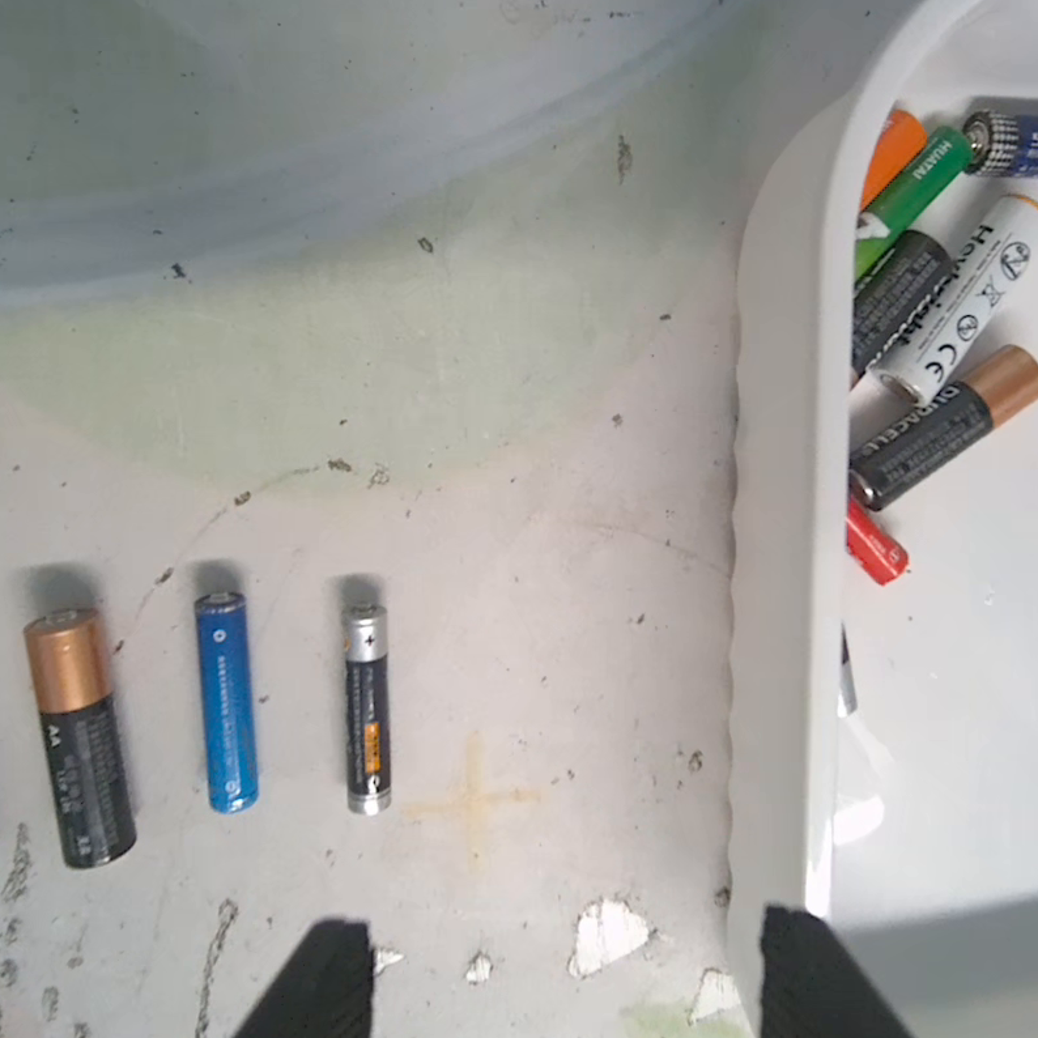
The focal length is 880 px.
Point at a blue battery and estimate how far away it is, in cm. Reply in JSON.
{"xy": [221, 612], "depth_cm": 18.1}
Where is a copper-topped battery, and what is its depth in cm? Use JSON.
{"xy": [64, 639], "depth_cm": 17.4}
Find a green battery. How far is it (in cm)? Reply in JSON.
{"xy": [945, 154], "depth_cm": 19.5}
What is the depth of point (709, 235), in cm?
19.8
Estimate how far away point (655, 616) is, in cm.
20.8
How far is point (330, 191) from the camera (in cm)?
18.3
